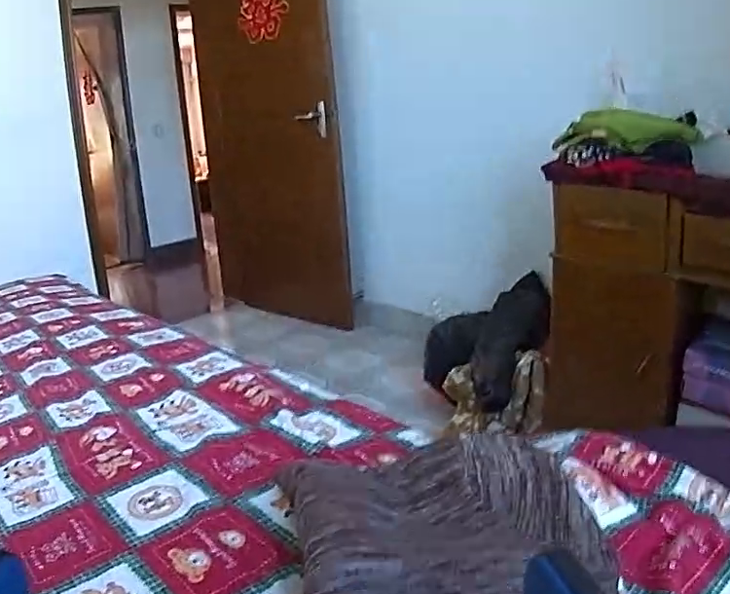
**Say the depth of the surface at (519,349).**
Estimated at 1.67 m.

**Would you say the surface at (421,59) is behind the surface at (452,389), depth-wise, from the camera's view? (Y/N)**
Y

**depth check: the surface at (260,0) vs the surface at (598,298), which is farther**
I'd go with the surface at (260,0).

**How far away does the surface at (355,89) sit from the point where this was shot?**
Looks like 2.42 m.

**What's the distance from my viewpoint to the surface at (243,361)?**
Roughly 0.80 m from the viewpoint.

